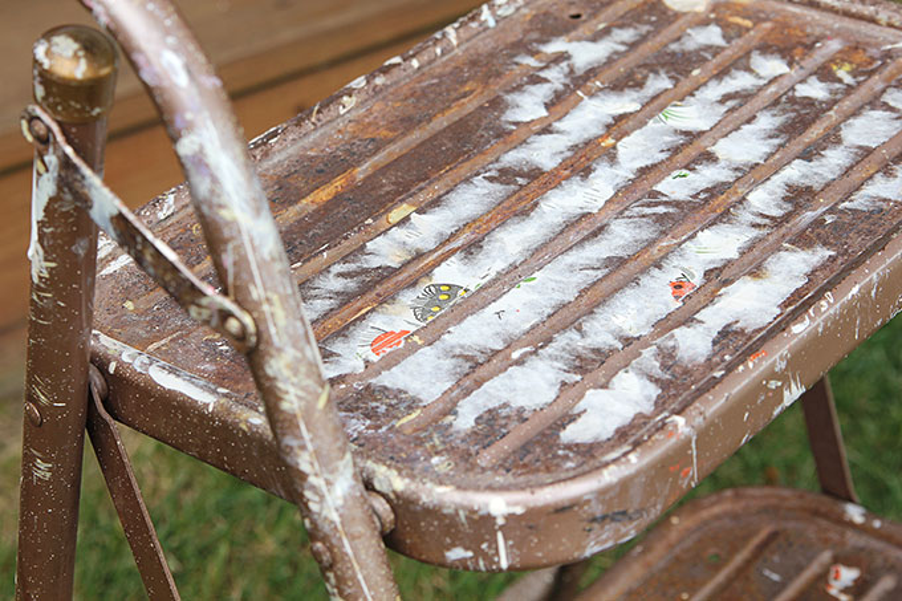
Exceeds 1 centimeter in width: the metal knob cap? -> yep
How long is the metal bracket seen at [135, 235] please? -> 10.0 centimeters
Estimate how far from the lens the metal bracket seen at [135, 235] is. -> 53.5 centimeters
